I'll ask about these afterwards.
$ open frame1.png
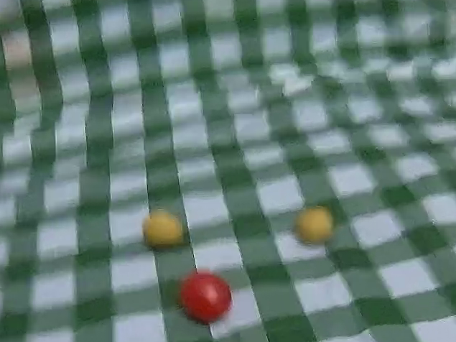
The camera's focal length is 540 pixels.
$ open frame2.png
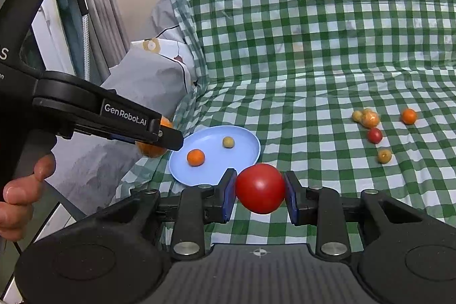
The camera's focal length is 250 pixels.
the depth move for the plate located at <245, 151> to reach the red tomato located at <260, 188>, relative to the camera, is closer
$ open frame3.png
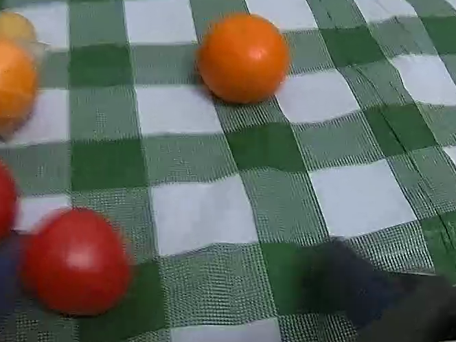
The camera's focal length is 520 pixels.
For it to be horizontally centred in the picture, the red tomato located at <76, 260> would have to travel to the right.
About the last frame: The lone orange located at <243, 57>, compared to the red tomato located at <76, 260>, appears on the right side in the image.
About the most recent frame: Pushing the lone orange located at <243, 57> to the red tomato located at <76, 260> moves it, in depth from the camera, closer
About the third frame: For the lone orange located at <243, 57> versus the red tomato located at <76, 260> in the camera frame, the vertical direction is up.
